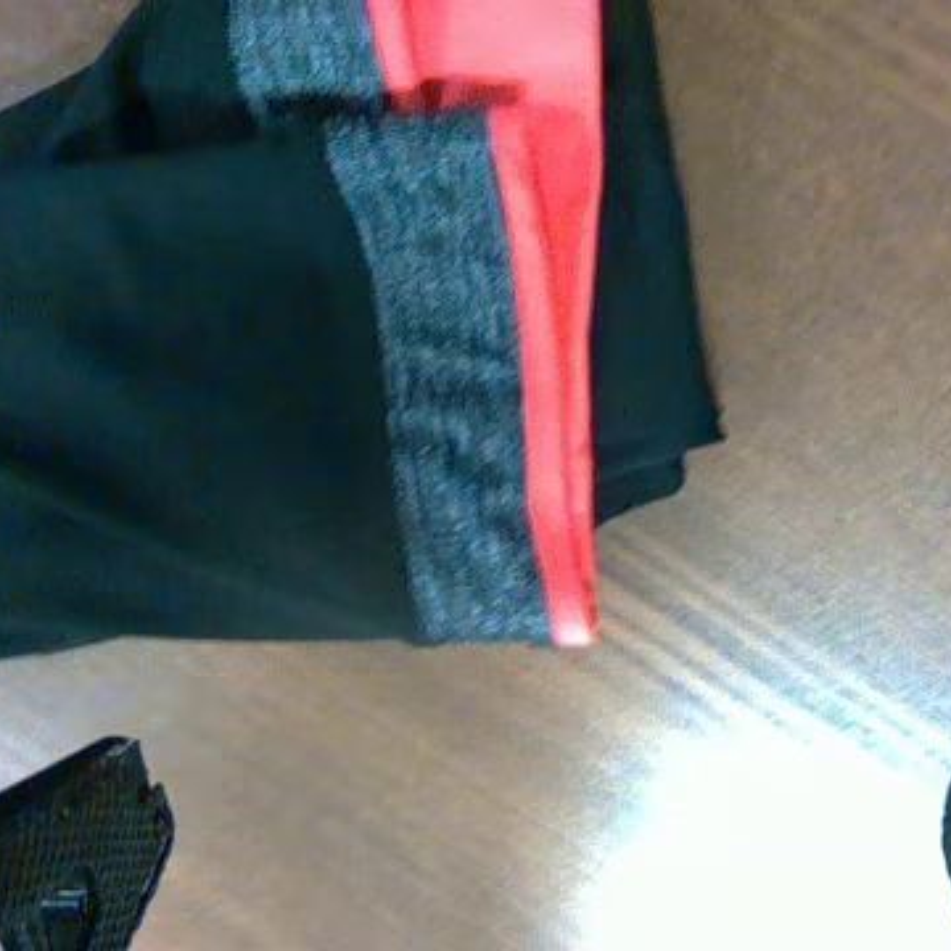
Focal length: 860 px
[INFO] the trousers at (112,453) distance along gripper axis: 13.6 cm
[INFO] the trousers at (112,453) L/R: left
